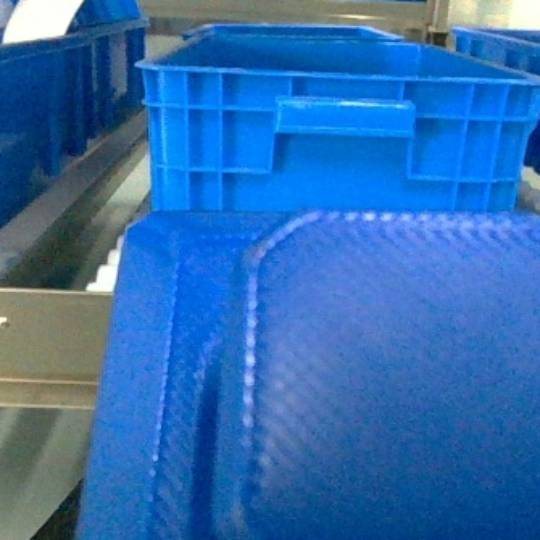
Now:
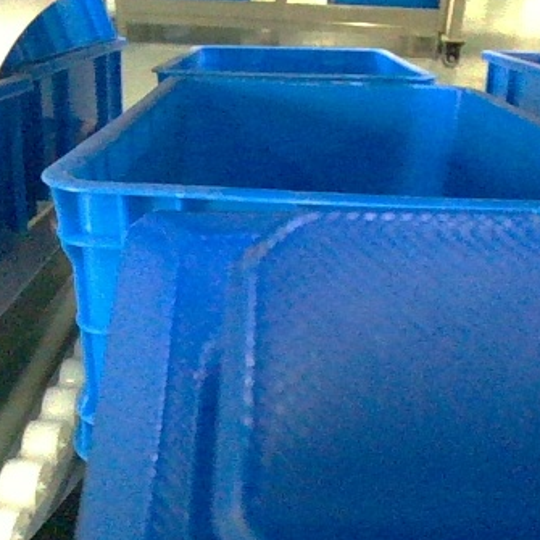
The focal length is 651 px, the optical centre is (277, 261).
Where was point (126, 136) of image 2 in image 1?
[174, 59]
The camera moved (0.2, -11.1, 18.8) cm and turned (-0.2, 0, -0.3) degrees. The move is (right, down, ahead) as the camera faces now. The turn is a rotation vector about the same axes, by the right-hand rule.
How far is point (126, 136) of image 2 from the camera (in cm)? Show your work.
In image 1: (174, 59)
Lens distortion: small
Without the rotation = (174, 59) rotated by (0.2, 0, 0.3) degrees = (175, 56)
Shift in y = 56 − 136 = -80 px
Pixels from centre = 56 − 261 = -205 px
Depth = (focal length × move down − pixels from centre × move ahead) / shift = (651 × (-11.1) − (-205) × 18.8) / (-80) = (-7226.1 − (-3854)) / (-80) = -3372.1 / (-80) = 42.2 cm
